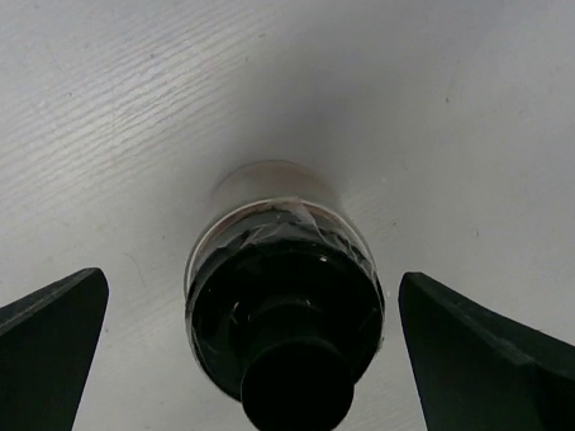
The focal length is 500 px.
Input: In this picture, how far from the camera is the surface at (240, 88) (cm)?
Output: 22.0
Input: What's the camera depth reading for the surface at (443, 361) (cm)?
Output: 11.3
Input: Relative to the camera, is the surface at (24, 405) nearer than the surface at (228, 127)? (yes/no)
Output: yes
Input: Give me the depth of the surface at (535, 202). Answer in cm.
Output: 24.8
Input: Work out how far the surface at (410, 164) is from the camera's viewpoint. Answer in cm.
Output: 23.7
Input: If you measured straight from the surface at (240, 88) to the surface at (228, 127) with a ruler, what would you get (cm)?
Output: 1.8
